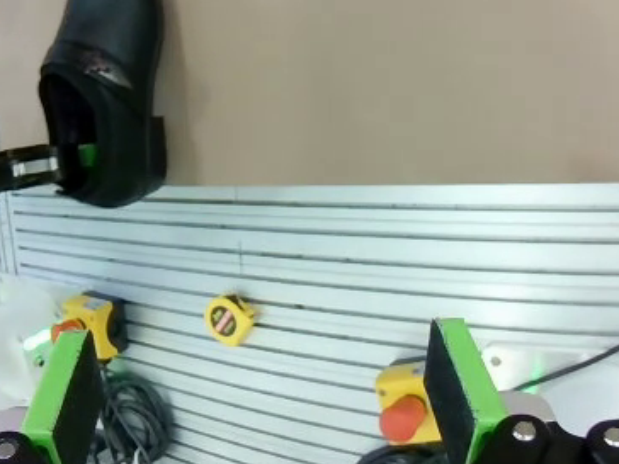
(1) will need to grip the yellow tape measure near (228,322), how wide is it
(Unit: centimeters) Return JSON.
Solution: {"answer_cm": 6.2}
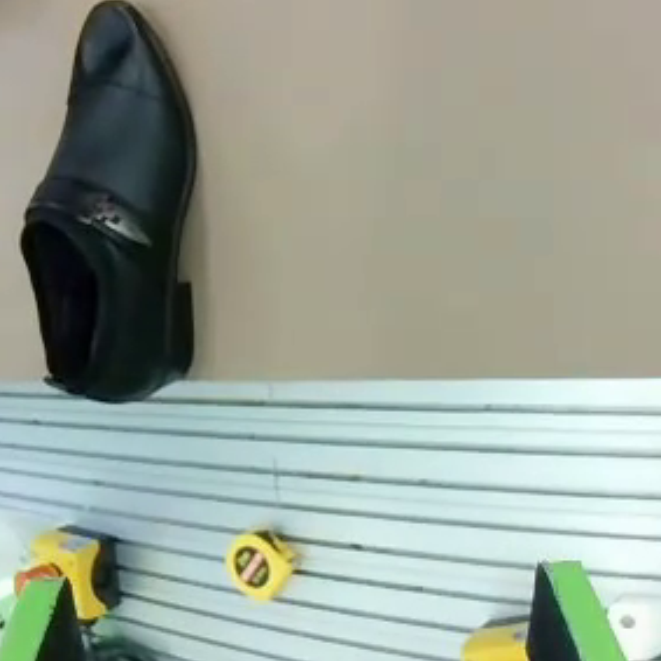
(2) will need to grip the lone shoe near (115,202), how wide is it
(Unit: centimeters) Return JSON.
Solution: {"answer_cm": 10.4}
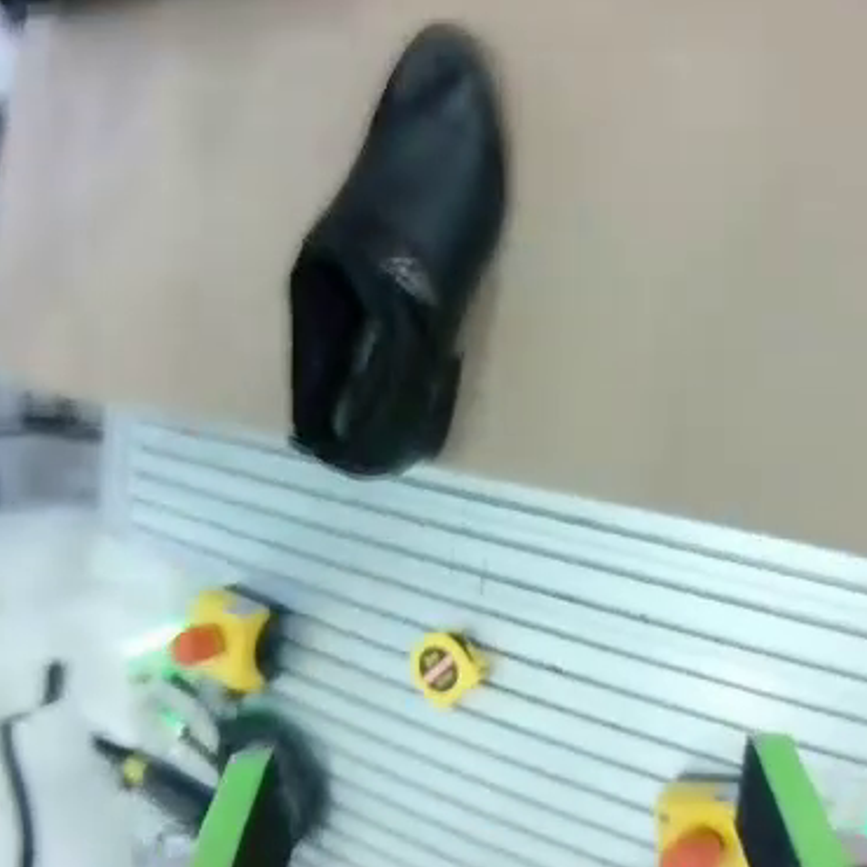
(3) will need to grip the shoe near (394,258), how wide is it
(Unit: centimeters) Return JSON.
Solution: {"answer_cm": 10.4}
